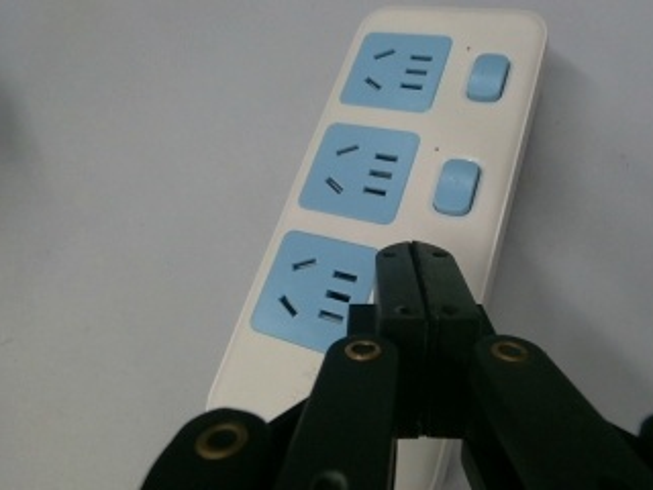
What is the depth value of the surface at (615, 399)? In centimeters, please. 12.4 cm, roughly.
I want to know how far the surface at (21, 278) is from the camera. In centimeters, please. It's about 22.3 cm away.
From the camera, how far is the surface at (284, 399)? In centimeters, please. It's 12.6 cm away.
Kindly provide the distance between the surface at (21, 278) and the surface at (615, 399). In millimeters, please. About 252 mm.
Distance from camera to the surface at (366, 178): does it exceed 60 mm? yes
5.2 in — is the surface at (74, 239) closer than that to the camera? no
